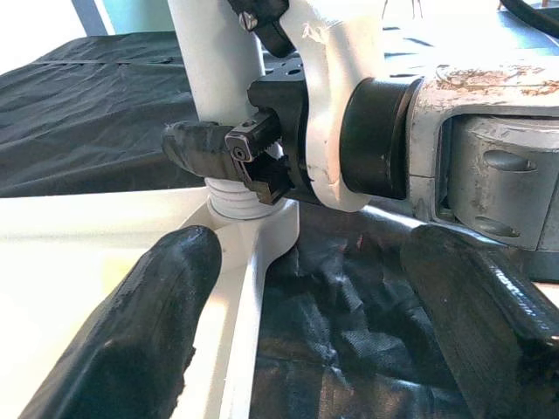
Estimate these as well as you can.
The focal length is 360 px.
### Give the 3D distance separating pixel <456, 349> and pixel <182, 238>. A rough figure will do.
7 cm

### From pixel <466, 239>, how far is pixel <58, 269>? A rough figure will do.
21 cm

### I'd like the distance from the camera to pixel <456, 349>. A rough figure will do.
7 cm

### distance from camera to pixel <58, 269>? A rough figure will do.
20 cm

